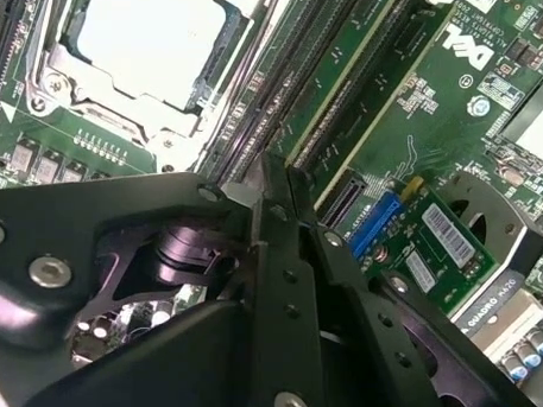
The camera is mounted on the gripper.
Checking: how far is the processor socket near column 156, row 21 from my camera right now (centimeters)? 16.1 cm
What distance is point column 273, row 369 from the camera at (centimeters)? 7.2 cm
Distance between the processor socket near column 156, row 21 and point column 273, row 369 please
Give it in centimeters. 13.2 cm
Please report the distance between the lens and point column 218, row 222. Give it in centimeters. 11.8 cm
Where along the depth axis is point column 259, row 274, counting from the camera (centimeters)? 9.4 cm
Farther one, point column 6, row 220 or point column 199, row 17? point column 199, row 17
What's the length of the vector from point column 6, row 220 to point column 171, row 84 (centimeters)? 10.6 cm
